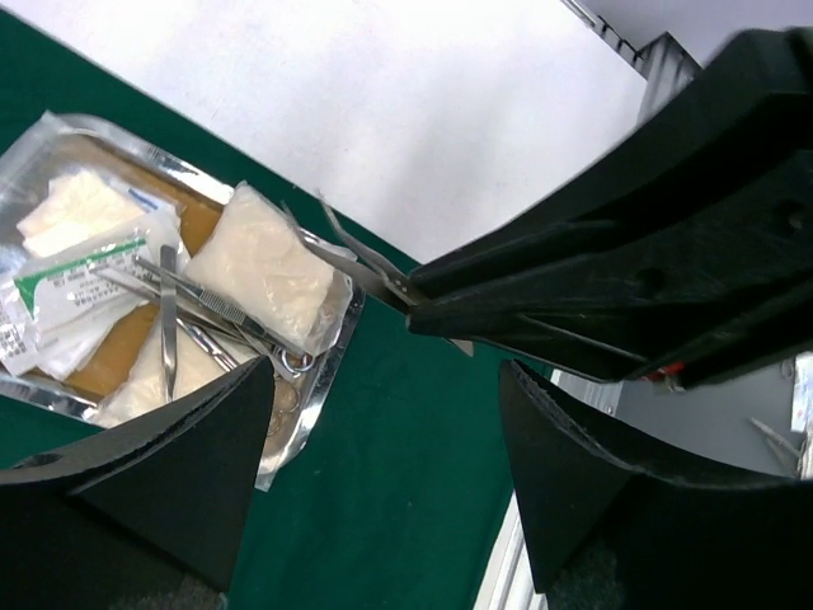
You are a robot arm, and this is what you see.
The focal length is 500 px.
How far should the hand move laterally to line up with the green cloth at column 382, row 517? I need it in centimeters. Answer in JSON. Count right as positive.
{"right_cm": -1.3}

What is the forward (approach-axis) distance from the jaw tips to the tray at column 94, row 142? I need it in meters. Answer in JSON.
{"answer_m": 0.216}

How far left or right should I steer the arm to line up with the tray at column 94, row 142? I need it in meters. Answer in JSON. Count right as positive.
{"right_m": -0.208}

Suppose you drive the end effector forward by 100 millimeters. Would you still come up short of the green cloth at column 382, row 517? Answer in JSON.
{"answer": false}

